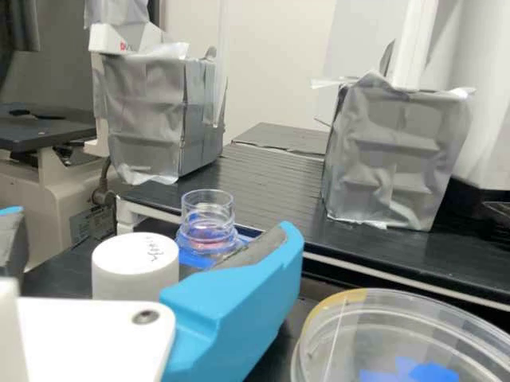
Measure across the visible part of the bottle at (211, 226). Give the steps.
Actual size ≈ 3.8 cm
Opposite edges: (177, 234), (234, 222)
Size in pixels = √((234 − 177)² + (234 − 222)²) = 58 px
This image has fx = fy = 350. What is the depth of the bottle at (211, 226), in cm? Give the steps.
Depth = focal length × actual size / size in pixels = 350 × 3.8 / 58 = 22.9 cm
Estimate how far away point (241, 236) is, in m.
0.273
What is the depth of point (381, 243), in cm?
26.8
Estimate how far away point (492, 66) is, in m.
0.281
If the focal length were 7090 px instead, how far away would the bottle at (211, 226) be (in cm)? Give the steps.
Depth = focal length × actual size / size in pixels = 7090 × 3.8 / 58 = 464.5 cm
